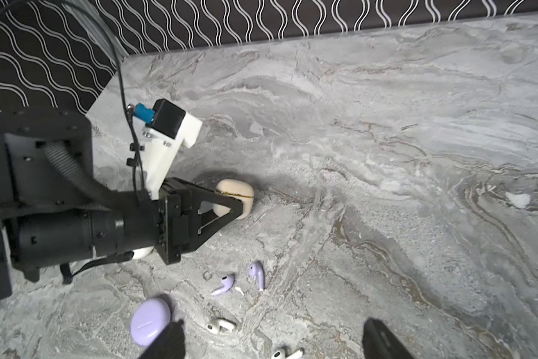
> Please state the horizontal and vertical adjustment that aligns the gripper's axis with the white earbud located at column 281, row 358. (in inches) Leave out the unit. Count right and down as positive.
[0.4, 7.8]
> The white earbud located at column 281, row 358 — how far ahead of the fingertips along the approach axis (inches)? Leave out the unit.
4.6
